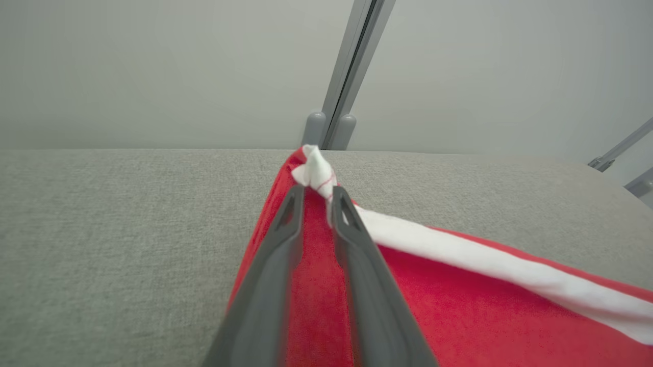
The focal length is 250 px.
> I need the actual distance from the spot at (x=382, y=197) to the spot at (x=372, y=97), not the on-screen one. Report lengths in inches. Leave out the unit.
13.8
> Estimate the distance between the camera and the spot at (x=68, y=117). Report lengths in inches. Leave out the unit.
15.4
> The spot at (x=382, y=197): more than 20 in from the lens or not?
No.
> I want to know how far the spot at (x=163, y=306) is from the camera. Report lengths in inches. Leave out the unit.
4.6
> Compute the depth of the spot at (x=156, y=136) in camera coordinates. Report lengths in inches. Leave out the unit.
17.8
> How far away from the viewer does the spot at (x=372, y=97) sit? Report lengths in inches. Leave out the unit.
19.8
